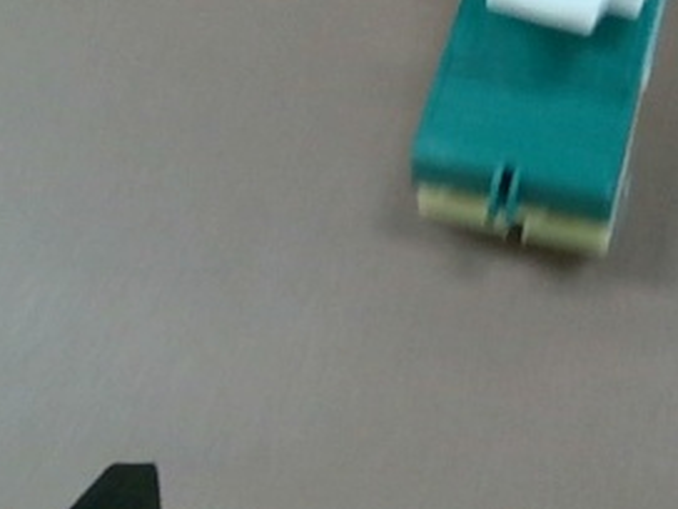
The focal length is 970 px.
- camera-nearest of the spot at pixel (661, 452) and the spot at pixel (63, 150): The spot at pixel (661, 452).
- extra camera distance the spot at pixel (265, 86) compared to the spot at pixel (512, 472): 0.05 metres.
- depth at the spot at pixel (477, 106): 0.20 metres.
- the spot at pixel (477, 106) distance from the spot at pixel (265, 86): 0.07 metres.
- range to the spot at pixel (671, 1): 0.23 metres.
